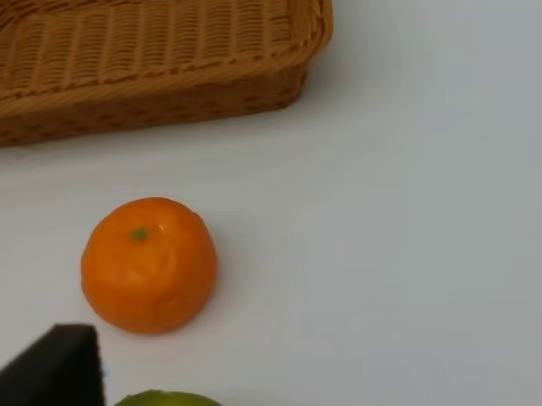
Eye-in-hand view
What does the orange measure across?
~7.1 centimetres
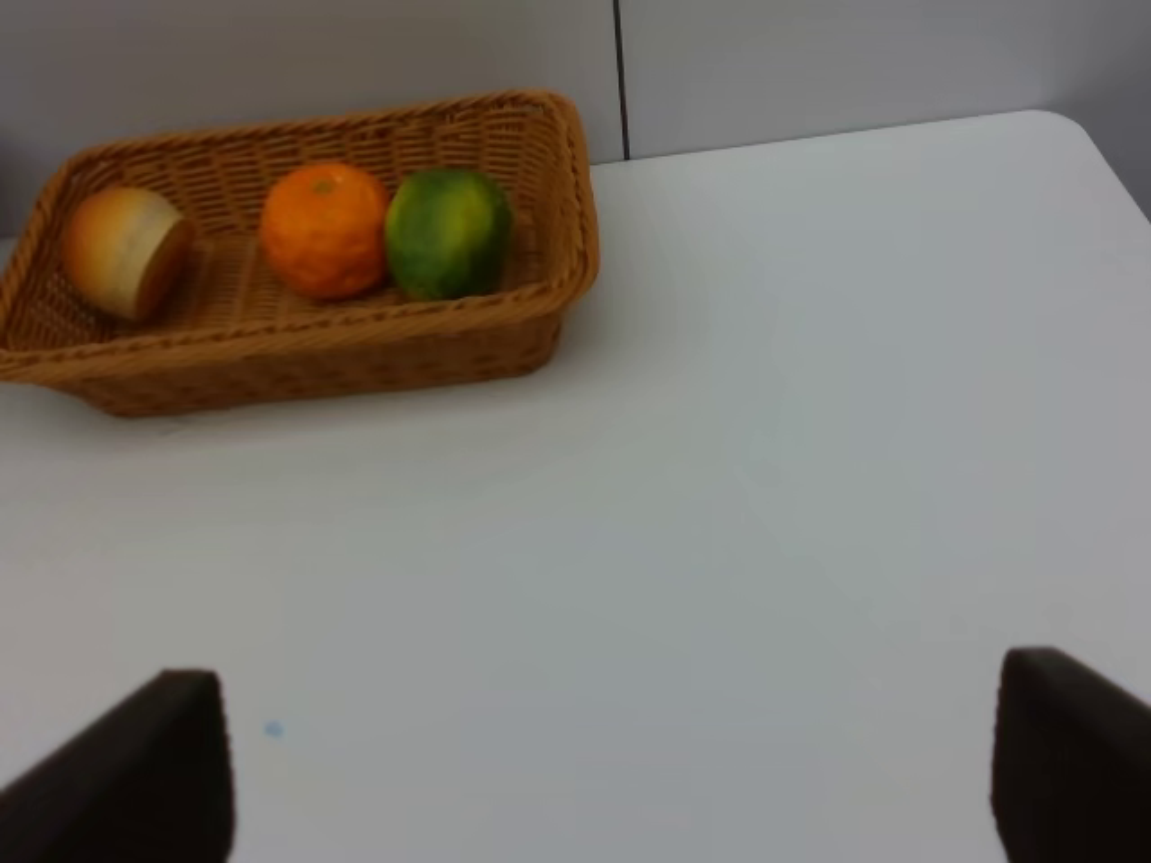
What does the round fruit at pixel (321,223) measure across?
~6.5 centimetres
